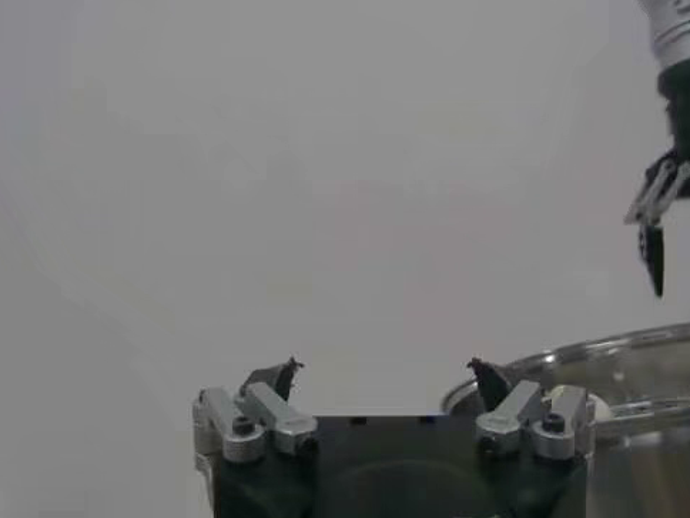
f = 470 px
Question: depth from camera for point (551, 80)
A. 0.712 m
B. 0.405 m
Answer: A. 0.712 m

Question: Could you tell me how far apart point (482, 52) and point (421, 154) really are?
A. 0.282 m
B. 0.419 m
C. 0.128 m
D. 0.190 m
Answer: D. 0.190 m

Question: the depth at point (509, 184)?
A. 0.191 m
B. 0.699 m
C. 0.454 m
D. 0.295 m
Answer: B. 0.699 m

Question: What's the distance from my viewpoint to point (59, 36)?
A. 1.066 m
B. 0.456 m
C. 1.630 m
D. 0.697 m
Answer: D. 0.697 m

